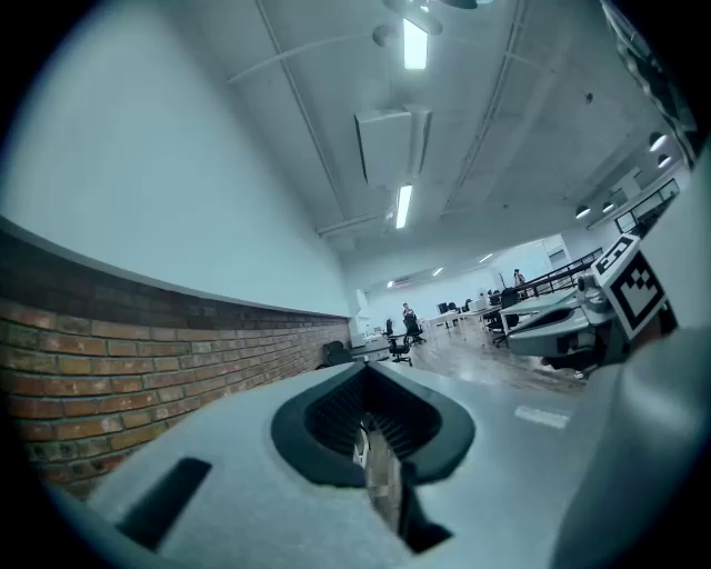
depth order point x=346, y=206 vs point x=401, y=285 - farther ... Point x=401, y=285.
depth order point x=443, y=176 vs point x=459, y=215 - farther ... Point x=459, y=215.
depth order point x=346, y=181 vs point x=353, y=375 - farther ... Point x=346, y=181.
point x=366, y=186 depth value ... 2.42 m.
straight-line distance point x=353, y=375 to point x=366, y=186 ... 2.81 m.
